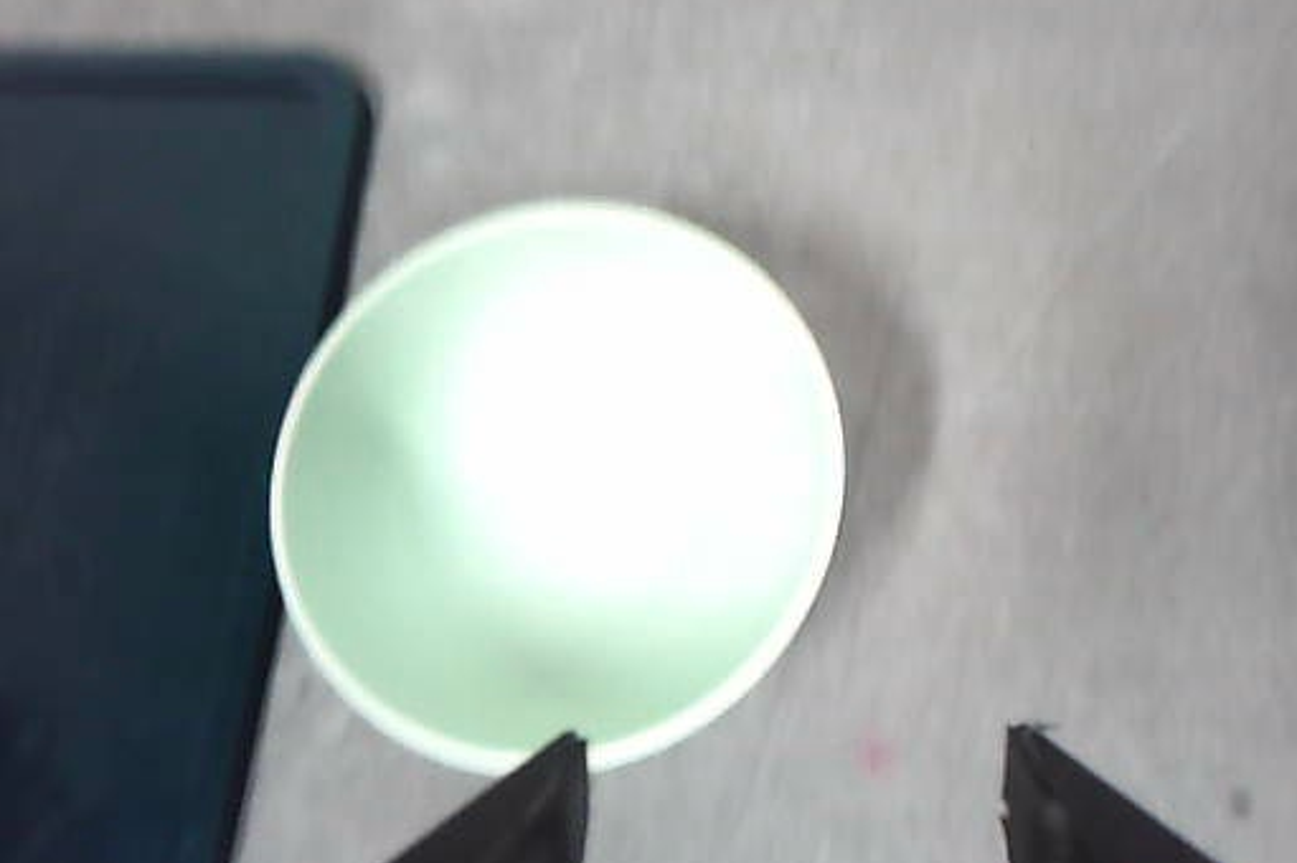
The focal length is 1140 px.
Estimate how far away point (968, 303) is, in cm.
32.0
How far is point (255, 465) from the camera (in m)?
0.329
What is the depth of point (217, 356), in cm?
33.8
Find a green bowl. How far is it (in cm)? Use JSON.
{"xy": [557, 468], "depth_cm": 32.5}
